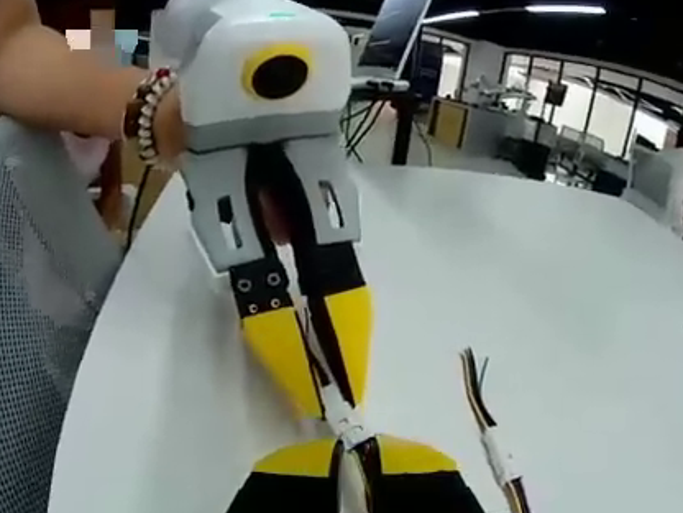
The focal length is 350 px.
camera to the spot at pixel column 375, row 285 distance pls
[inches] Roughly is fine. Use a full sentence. The spot at pixel column 375, row 285 has a depth from the camera of 11 inches.
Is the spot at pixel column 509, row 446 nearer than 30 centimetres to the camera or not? yes
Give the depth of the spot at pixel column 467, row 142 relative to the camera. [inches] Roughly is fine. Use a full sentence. Along the camera's viewing axis, the spot at pixel column 467, row 142 is 181 inches out.
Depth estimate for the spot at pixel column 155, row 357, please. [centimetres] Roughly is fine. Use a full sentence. The spot at pixel column 155, row 357 lies at roughly 19 centimetres from the camera.
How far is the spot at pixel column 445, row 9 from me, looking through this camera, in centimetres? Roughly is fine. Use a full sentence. From where the picture was taken, the spot at pixel column 445, row 9 is about 464 centimetres away.
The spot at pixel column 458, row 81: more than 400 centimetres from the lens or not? yes
